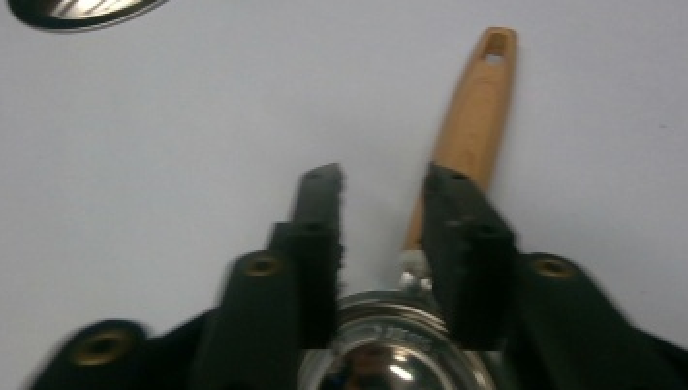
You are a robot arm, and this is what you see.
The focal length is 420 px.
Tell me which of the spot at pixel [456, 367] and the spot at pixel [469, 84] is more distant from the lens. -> The spot at pixel [469, 84]
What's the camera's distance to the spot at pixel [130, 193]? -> 18.7cm
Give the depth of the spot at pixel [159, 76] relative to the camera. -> 22.0cm
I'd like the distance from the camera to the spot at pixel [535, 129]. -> 17.6cm
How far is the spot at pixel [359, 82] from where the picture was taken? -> 20.0cm
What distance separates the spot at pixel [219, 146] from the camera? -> 19.3cm
